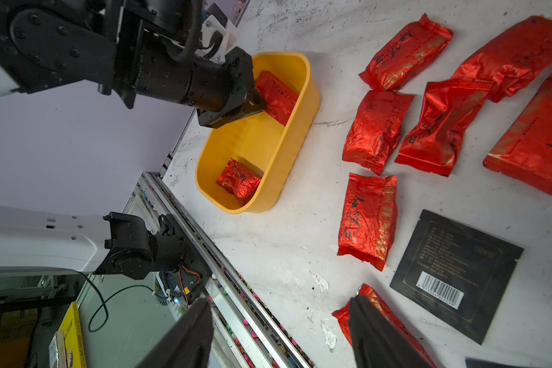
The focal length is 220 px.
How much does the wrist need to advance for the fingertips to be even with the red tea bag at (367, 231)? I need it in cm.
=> ~13.5cm
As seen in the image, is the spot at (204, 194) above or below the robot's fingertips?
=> above
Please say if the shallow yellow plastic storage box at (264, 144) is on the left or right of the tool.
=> left
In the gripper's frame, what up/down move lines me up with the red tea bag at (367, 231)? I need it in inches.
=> down by 2.6in
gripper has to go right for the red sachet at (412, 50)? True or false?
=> true
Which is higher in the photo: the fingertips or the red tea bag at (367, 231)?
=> the red tea bag at (367, 231)
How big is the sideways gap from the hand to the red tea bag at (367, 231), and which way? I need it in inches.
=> right by 3.9in
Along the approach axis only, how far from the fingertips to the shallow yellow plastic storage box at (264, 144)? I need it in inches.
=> ~12.7in
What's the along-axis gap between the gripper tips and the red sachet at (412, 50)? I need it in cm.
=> ~24.6cm
